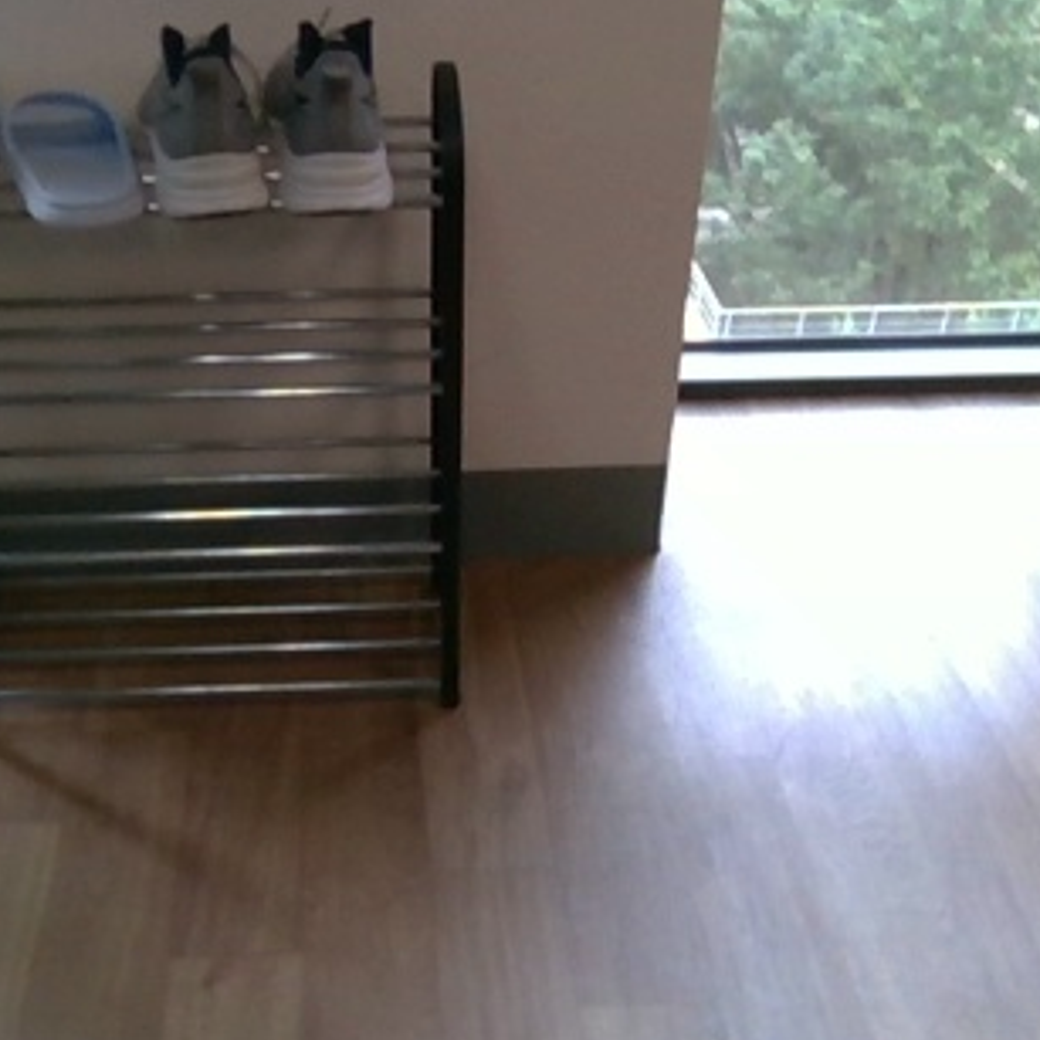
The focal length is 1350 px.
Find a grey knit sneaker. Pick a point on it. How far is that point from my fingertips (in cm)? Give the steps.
Where the fingertips would meet: at (519, 780), depth ~ 10.0 cm
Grey knit sneaker: at (320, 96), depth ~ 100.9 cm
Forward = object depth - fingertip depth = 100.9 - 10.0 = 90.9 cm
Right of the fingertips ~ -7.8 cm
Down from the fingertips ~ -30.7 cm
Total distance = sqrt(forward**2 + right**2 + down**2) = sqrt(90.9**2 + (-7.8)**2 + (-30.7)**2) = 96.3 cm
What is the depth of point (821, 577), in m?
1.401
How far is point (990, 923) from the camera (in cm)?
102.7
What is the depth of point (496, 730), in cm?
119.9
